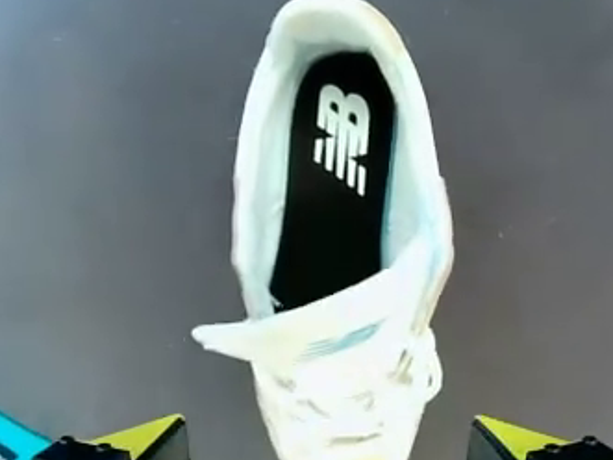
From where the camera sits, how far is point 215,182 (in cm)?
26.6

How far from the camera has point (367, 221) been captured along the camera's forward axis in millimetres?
207

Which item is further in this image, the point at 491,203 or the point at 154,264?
the point at 154,264

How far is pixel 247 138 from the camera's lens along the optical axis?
174 mm

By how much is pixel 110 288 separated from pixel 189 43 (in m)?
0.200

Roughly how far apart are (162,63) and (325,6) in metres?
0.189

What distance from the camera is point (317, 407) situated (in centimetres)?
16.4

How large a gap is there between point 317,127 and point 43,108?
0.275m

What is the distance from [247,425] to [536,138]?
292mm

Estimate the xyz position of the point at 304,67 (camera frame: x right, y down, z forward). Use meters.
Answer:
(-0.002, -0.083, 0.188)

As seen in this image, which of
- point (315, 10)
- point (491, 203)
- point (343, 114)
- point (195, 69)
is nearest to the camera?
point (315, 10)

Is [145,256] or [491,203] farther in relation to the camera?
[145,256]

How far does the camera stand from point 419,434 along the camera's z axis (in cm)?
24.2

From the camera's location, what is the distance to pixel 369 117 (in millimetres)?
202

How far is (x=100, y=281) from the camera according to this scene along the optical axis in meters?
0.284

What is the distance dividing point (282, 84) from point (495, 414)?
0.826 ft

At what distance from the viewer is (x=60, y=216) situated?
292 millimetres

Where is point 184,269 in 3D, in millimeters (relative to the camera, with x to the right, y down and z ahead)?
(-88, 27, 271)

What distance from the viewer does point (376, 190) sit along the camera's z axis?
0.670 ft

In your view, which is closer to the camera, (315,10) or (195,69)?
(315,10)

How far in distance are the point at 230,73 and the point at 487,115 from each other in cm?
18.0

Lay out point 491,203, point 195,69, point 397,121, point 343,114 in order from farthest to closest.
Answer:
point 195,69
point 491,203
point 343,114
point 397,121

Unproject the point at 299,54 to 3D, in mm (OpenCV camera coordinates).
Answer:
(-4, -80, 165)
